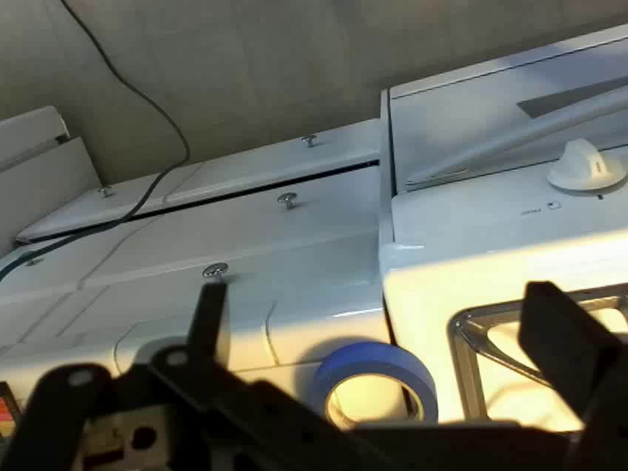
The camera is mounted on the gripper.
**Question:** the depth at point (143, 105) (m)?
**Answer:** 1.384 metres

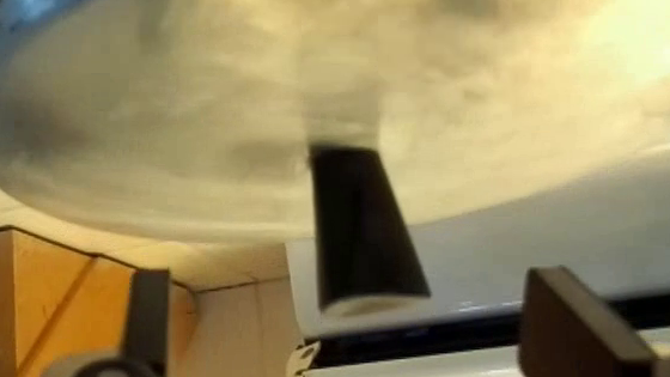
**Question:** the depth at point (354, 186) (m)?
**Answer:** 0.176 metres

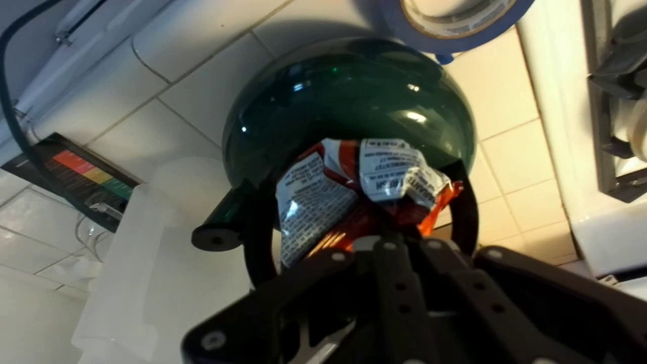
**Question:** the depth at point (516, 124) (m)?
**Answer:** 0.367 metres

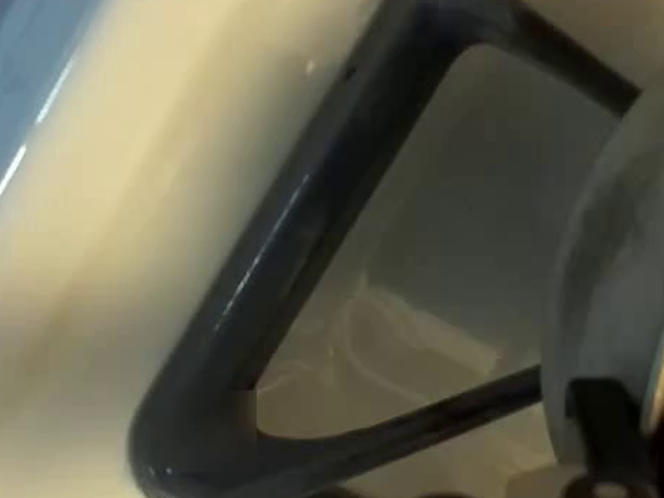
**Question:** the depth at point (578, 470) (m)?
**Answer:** 0.142 metres

